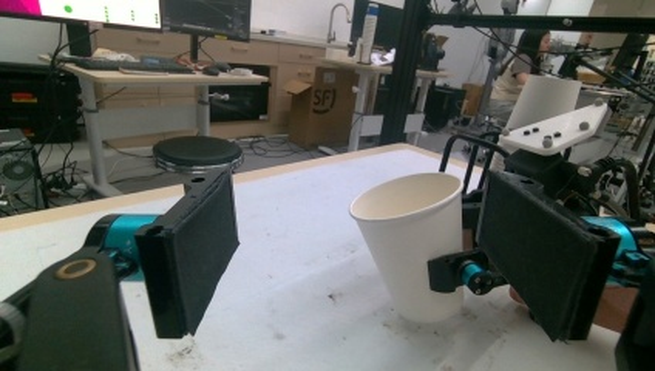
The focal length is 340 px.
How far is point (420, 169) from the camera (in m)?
0.643
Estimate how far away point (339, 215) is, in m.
0.426
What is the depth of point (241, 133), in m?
2.920
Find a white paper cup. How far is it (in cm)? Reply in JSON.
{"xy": [419, 220], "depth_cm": 21.4}
